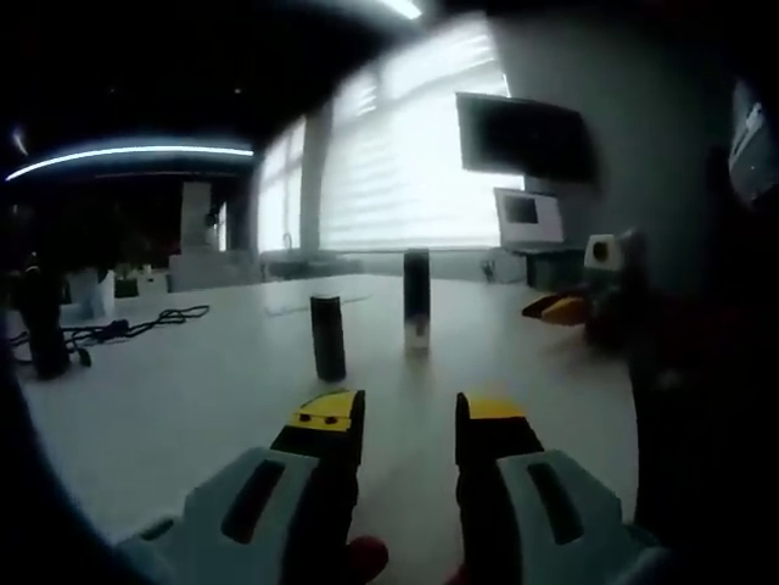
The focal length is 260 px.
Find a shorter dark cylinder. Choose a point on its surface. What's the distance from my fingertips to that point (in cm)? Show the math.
Where the fingertips would meet: pixel (393, 384), depth ≈ 12.4 cm
Shorter dark cylinder: pixel (325, 338), depth ≈ 22.7 cm
Ahead = object depth - fingertip depth = 22.7 - 12.4 = 10.3 cm
Right of the fingertips ≈ -6.4 cm
Down from the fingertips ≈ -0.2 cm
Total distance = sqrt(ahead^2 + right^2 + down^2) = sqrt(10.3^2 + (-6.4)^2 + (-0.2)^2) = 12.1 cm
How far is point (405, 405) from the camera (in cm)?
19.4
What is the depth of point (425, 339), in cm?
30.9
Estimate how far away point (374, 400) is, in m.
0.201
